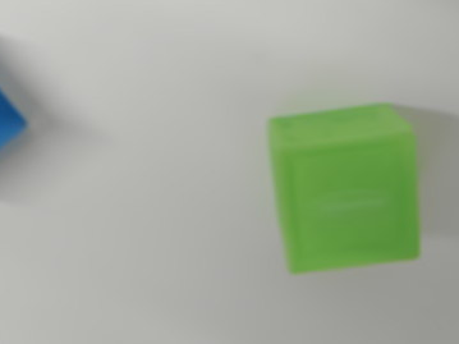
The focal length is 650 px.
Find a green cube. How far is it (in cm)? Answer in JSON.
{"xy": [344, 164], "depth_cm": 24.9}
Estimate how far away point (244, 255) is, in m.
0.315
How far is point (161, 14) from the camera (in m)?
0.283
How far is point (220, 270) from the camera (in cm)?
31.8
